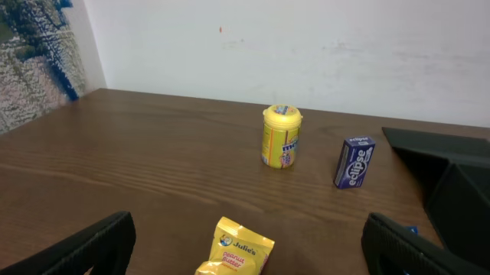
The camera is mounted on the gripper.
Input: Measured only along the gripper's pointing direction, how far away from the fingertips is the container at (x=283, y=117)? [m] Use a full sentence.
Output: Only counting the approach direction, the container at (x=283, y=117) is forward of the fingertip plane by 0.258 m.
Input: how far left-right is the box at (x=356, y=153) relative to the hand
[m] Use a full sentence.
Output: The left/right displacement of the box at (x=356, y=153) relative to the tool tip is 0.145 m right.
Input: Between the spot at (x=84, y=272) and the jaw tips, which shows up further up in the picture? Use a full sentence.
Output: In the picture, the jaw tips appear further up.
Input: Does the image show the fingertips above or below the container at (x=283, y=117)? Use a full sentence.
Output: The fingertips appear below the container at (x=283, y=117) in the image.
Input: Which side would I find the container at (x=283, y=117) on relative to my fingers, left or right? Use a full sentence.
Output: To center on the container at (x=283, y=117), the arm must translate right.
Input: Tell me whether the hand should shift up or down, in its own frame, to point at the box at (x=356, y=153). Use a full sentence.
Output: To aim directly at the box at (x=356, y=153), the end effector must shift, in its own frame, down.
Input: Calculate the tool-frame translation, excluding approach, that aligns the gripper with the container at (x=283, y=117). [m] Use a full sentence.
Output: The alignment correction needed for the container at (x=283, y=117) in the gripper's frame is 0.052 m right and 0.056 m down.
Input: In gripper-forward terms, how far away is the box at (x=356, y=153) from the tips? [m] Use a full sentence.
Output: The along-axis distance from the fingertips to the box at (x=356, y=153) works out to 0.215 m.
